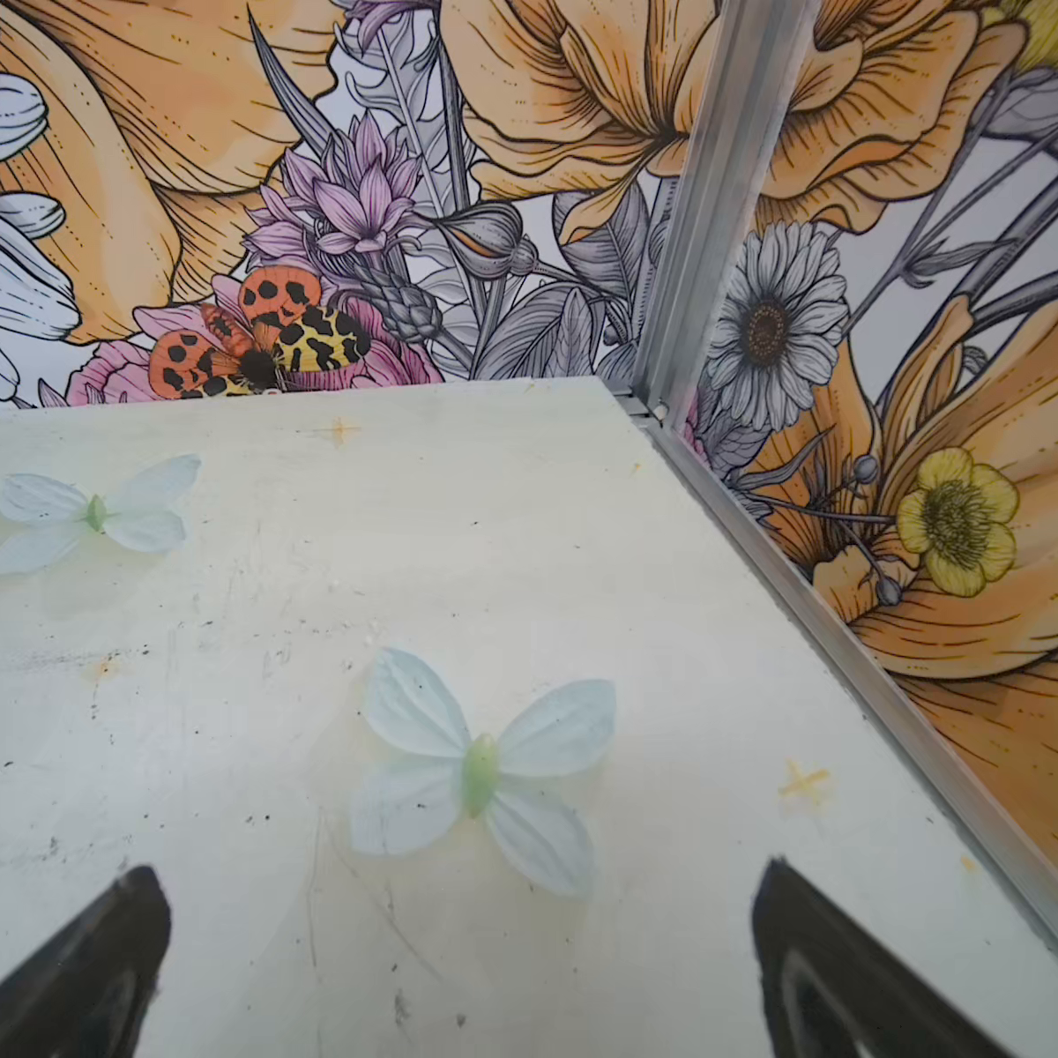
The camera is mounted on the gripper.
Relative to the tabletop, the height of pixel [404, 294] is 0.050 meters.
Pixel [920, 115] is 0.169 meters above the tabletop.
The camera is 0.204 meters above the tabletop.
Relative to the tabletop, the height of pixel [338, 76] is 0.162 meters.
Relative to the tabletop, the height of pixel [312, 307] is 0.043 meters.
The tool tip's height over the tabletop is 0.103 meters.
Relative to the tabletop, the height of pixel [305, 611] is 0.000 meters.
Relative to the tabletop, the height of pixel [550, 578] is 0.000 meters.
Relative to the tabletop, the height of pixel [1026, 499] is 0.064 meters.
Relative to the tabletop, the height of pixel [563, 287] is 0.050 meters.
